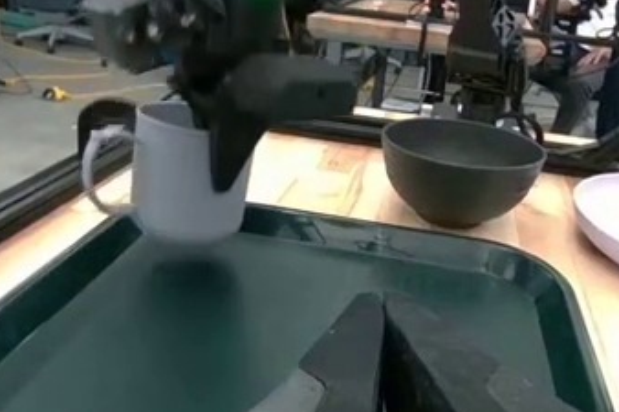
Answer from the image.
1. Give the distance from the end effector fingertips to the pale lavender mug @ 173,171.
The separation between the fingertips and the pale lavender mug @ 173,171 measures 320 millimetres.
2. At what distance from the camera does the dark green tray @ 165,341 appear?
The range from the camera to the dark green tray @ 165,341 is 370 millimetres.
3. From the wrist cam's point of view, where is the dark green tray @ 165,341 relative to the gripper's aim, horizontally and vertically?
The in-plane displacement between the gripper axis and the dark green tray @ 165,341 amounts to 115 millimetres to the left and 144 millimetres down.
